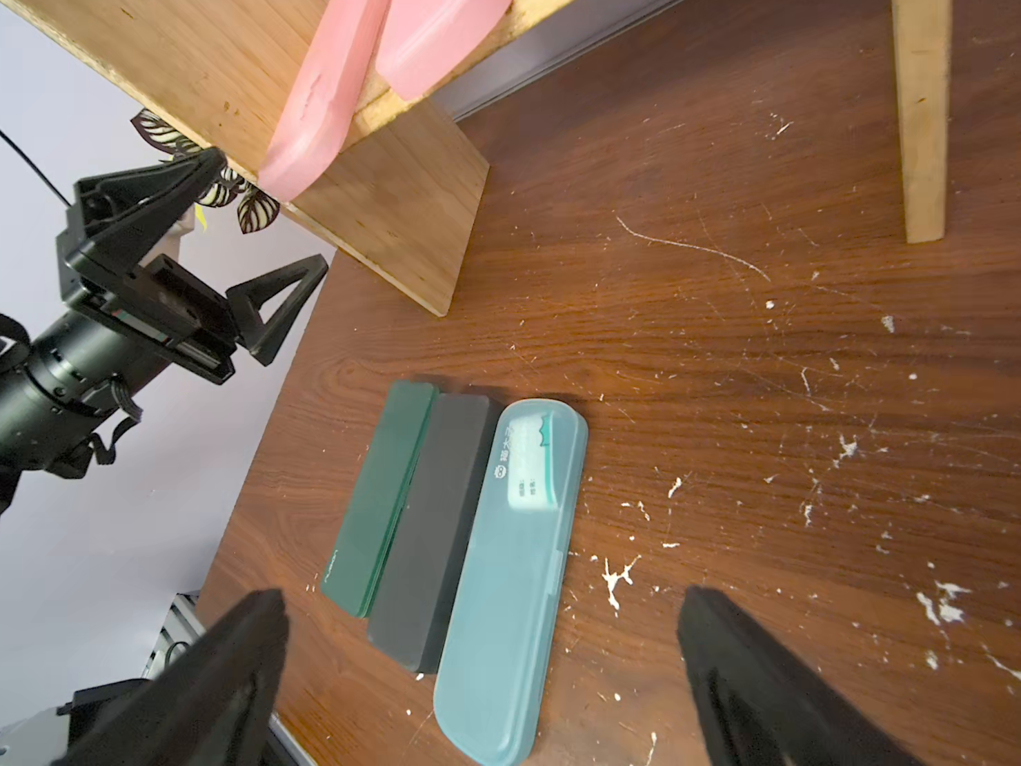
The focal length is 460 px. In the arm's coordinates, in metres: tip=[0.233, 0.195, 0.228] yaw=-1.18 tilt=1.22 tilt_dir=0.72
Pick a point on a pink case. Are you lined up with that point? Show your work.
Pink case: pixel (311, 132)
Spot straight below the gripper: (759, 675)
Error right in the image: about -0.099 m
Error up in the image: about 0.246 m
Image right, in the arm's axes = (cos(yaw), sin(yaw)) = (cos(-1.18), sin(-1.18)) = (0.381, -0.925)
Image up, in the arm's axes = (-sin(yaw), cos(yaw)) = (0.925, 0.381)
Move = error right * image right + error up * image up = -0.099 * (0.381, -0.925) + 0.246 * (0.925, 0.381) = (0.190, 0.185) m
Target = tip + move = (0.233, 0.195) + (0.190, 0.185) = (0.423, 0.380) m
Length of the move = sqrt(0.190^2 + 0.185^2) = 0.265 m
Lined up (within 0.02 m)? 0.265 >= 0.02, so no
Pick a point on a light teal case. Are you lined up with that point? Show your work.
Light teal case: pixel (504, 615)
Spot straight below the gripper: (759, 675)
Error right in the image: about -0.140 m
Error up in the image: about 0.036 m
Image right, in the arm's axes = (cos(yaw), sin(yaw)) = (cos(-1.18), sin(-1.18)) = (0.381, -0.925)
Image up, in the arm's axes = (-sin(yaw), cos(yaw)) = (0.925, 0.381)
Move = error right * image right + error up * image up = -0.140 * (0.381, -0.925) + 0.036 * (0.925, 0.381) = (-0.020, 0.143) m
Target = tip + move = (0.233, 0.195) + (-0.020, 0.143) = (0.213, 0.338) m
Length of the move = sqrt((-0.020)^2 + 0.143^2) = 0.144 m
Lined up (within 0.02 m)? 0.144 >= 0.02, so no
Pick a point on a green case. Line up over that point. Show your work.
Green case: pixel (366, 534)
Spot straight below the gripper: (759, 675)
Error right in the image: about -0.285 m
Error up in the image: about 0.109 m
Image right, in the arm's axes = (cos(yaw), sin(yaw)) = (cos(-1.18), sin(-1.18)) = (0.381, -0.925)
Image up, in the arm's axes = (-sin(yaw), cos(yaw)) = (0.925, 0.381)
Move = error right * image right + error up * image up = -0.285 * (0.381, -0.925) + 0.109 * (0.925, 0.381) = (-0.008, 0.305) m
Target = tip + move = (0.233, 0.195) + (-0.008, 0.305) = (0.225, 0.500) m
Length of the move = sqrt((-0.008)^2 + 0.305^2) = 0.305 m
Already lined up (within 0.02 m)? 0.305 >= 0.02, so no
